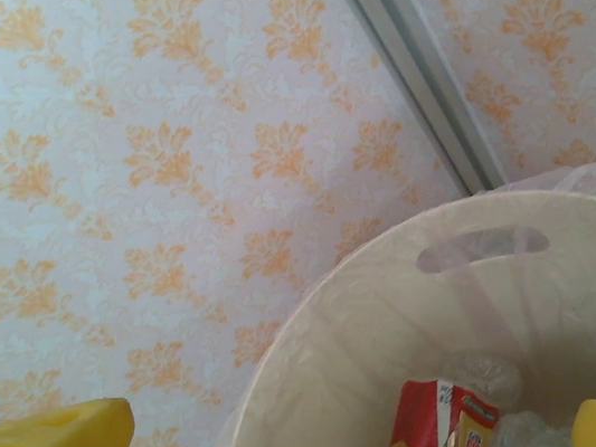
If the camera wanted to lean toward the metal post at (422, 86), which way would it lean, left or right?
right
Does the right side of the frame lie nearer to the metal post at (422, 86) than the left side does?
yes
